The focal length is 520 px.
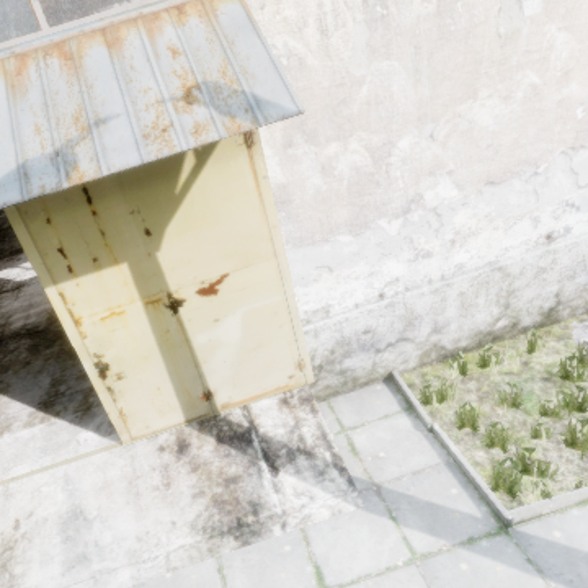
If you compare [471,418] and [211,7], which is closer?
[211,7]

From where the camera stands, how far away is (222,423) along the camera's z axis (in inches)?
282

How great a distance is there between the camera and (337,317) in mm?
7157

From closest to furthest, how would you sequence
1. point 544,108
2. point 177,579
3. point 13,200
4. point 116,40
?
point 13,200 → point 116,40 → point 177,579 → point 544,108

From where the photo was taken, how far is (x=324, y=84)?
5.77 meters

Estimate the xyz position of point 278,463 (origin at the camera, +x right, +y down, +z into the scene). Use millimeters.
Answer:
(-230, 2176, 6620)

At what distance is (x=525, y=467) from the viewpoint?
6.08m

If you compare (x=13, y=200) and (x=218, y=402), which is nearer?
(x=13, y=200)

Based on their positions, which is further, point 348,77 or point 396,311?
point 396,311

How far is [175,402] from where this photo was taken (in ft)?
22.9

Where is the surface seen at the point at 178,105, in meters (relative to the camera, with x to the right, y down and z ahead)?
(-0.96, -1.53, 4.25)

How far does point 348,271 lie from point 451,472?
2.71m

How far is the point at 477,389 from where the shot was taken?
24.4ft

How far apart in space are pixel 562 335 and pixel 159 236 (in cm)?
596

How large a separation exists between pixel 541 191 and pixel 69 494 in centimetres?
733

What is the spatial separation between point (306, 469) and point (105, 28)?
17.4ft

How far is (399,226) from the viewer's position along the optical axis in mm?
6818

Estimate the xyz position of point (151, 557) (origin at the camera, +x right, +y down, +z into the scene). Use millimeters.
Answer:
(-1699, 3115, 5847)

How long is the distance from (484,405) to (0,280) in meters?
12.4

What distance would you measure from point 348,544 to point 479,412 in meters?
2.40

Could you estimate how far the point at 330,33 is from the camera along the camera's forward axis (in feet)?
18.3

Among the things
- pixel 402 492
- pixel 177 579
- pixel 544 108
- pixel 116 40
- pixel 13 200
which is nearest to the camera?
pixel 13 200

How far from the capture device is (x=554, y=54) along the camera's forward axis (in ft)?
21.1
